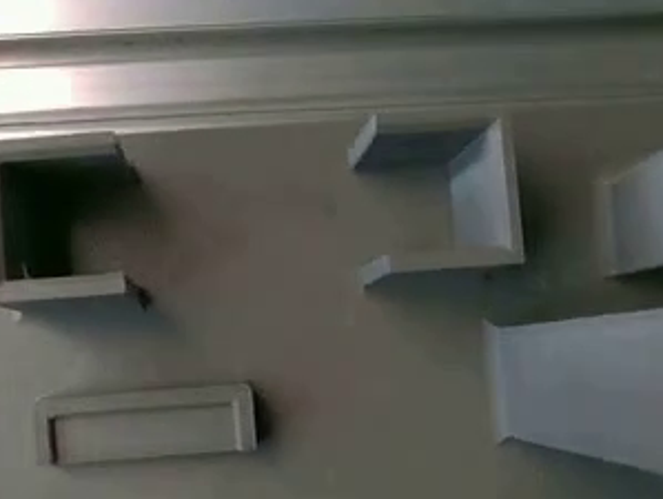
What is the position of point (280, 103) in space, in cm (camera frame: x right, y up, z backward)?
(-1.5, 4.1, -25.4)

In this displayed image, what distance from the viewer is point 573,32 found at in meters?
0.268

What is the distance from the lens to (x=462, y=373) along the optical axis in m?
0.245

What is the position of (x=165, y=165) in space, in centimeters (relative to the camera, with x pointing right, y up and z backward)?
(-4.6, 2.3, -24.2)

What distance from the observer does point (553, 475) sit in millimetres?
245

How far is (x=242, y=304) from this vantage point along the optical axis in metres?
0.240

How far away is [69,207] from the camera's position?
0.777 ft

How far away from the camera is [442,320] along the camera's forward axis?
0.246m

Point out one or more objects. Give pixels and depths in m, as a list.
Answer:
- tray (426, 462): 0.241 m

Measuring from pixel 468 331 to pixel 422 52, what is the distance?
8.1cm

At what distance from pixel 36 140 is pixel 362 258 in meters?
0.092

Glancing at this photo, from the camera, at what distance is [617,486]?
0.247 meters

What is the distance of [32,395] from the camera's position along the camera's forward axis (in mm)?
230

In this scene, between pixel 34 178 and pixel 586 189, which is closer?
pixel 34 178

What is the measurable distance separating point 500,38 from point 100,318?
13.9 centimetres

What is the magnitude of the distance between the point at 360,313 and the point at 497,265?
48mm

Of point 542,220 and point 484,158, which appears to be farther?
point 542,220

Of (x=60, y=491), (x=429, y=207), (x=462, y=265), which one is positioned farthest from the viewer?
(x=429, y=207)
